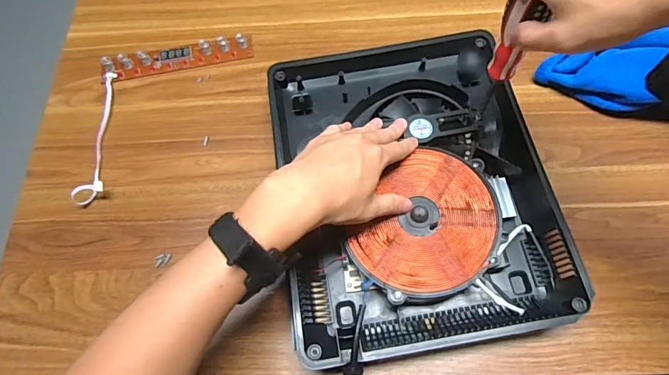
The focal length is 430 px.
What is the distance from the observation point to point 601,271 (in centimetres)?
43.9

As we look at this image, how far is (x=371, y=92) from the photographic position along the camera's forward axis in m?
0.50

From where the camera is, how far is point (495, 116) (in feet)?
1.59

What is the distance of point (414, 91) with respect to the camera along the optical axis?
0.51 meters

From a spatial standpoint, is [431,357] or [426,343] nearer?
[426,343]

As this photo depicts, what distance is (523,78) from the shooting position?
0.54m

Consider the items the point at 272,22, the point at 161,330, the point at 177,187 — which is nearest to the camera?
the point at 161,330

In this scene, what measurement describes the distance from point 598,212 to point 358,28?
0.38 meters

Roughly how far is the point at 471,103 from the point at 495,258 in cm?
19.0

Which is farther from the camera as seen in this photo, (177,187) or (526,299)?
(177,187)

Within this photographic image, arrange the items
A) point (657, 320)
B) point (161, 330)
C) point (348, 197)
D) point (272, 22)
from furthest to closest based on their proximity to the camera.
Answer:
point (272, 22), point (657, 320), point (348, 197), point (161, 330)

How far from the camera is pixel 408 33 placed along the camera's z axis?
58.3 cm

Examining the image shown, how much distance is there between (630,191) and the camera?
0.47 m

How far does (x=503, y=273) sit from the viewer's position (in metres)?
0.43

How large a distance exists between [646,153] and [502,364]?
0.30 meters

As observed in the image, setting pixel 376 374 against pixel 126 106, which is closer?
pixel 376 374

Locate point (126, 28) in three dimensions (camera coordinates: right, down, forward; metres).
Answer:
(-0.299, -0.230, 0.622)

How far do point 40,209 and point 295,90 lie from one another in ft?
1.08

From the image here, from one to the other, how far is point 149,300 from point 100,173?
0.938 feet

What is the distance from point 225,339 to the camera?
1.451 feet

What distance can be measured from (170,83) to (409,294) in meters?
0.41

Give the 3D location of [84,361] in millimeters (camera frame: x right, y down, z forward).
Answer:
(-163, 114, 283)

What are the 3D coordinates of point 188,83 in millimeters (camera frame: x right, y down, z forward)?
(-193, -138, 571)
